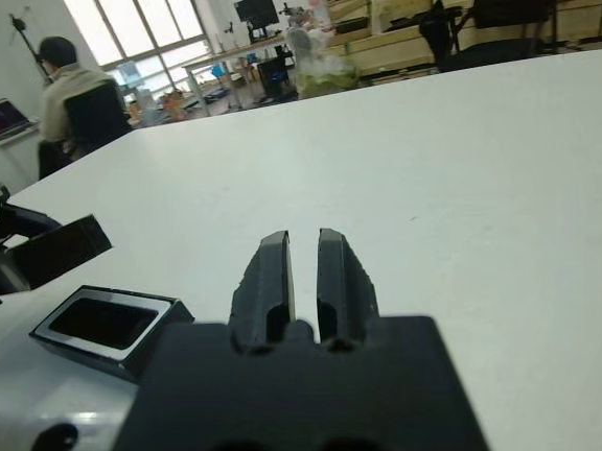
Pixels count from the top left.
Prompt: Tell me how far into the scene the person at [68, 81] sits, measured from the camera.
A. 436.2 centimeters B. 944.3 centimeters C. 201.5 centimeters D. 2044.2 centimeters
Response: C

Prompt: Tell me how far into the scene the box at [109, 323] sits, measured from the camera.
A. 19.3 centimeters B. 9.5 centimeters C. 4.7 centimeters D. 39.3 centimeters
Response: A

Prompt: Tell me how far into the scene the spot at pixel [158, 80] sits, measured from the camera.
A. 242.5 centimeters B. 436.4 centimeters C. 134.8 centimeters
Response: B

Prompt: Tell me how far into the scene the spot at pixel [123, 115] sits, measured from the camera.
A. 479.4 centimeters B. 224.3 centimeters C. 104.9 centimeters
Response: B

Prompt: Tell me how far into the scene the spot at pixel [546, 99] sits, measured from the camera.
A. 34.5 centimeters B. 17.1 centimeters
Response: A

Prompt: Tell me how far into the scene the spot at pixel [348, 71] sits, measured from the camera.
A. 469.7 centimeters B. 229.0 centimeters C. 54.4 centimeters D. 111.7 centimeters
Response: B

